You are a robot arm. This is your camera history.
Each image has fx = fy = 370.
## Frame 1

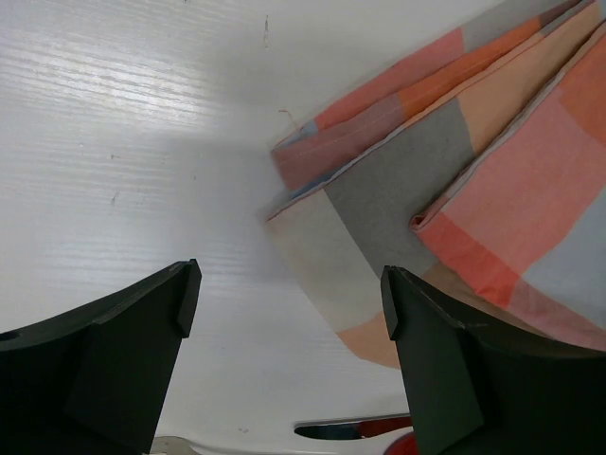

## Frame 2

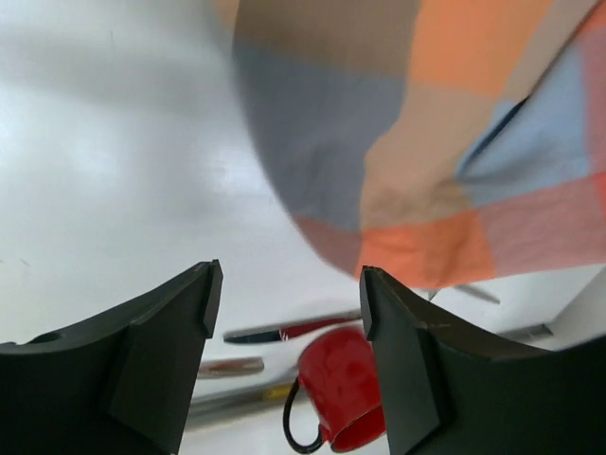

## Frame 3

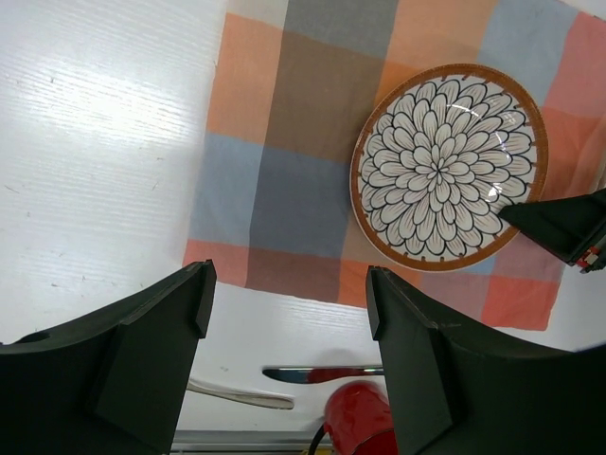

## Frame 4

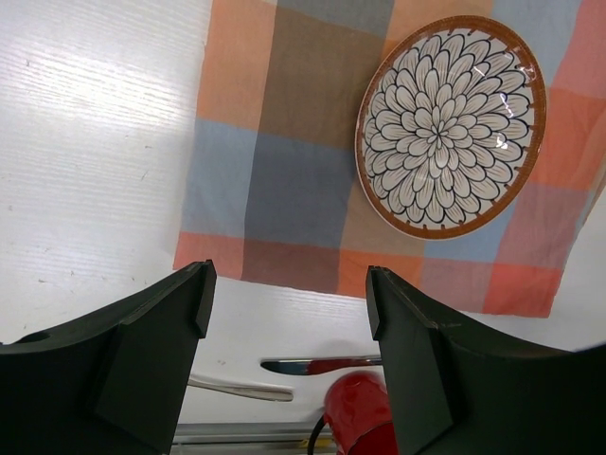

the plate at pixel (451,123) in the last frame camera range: 37.5 centimetres
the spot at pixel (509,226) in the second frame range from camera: 27.2 centimetres
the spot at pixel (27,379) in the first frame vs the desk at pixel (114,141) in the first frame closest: The spot at pixel (27,379) in the first frame
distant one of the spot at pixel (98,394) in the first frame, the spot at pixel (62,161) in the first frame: The spot at pixel (62,161) in the first frame
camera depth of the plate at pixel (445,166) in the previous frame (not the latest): 39.0 centimetres
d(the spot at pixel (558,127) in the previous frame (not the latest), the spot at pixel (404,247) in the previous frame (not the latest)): 23.3 centimetres
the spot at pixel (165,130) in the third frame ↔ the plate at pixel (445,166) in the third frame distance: 28.0 centimetres
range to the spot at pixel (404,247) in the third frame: 39.7 centimetres
